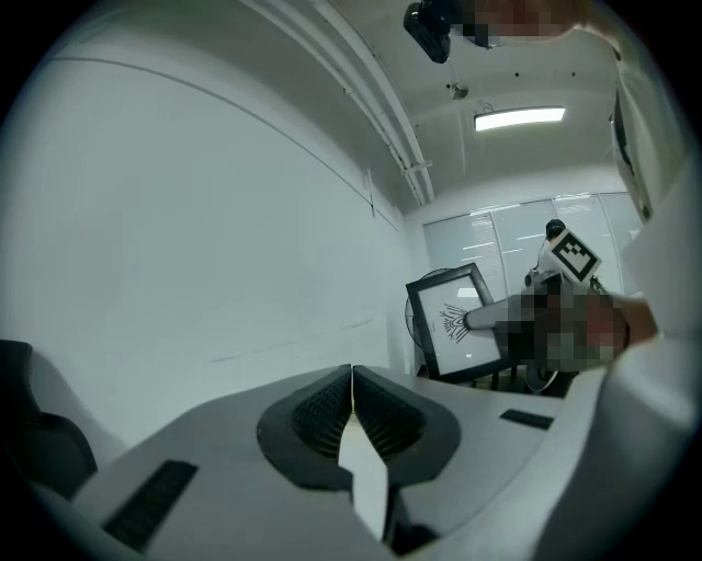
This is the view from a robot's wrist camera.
Checking the spot at (218,182) against the spot at (479,370), the farther from the camera turns out to be the spot at (218,182).
From the viewpoint of this photo, the spot at (498,290) is 1.93 metres away.
Depth comparison of the spot at (496,221) and the spot at (271,353): the farther is the spot at (496,221).
Looking through the camera, the spot at (425,241) is about 2.61 metres away.
Between the spot at (425,241) and the spot at (218,182), the distance is 2.78 metres.
The range from the camera to the spot at (410,225) is 2.75 metres.
